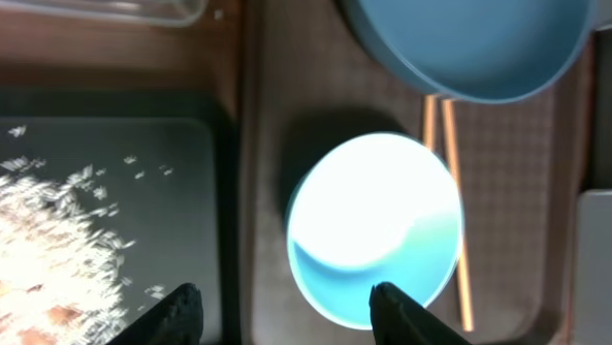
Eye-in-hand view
### How far would my fingertips travel in a straight line to get to the bowl at (375, 213), in centimetres? Round it.
17 cm.

### The distance from the gripper fingertips to the rice at (37, 310) is what, in centimetres? Round it.
17 cm.

### Figure out the distance from the fingertips to the brown serving tray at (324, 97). Report lengths in centimetres. Round it.
17 cm.

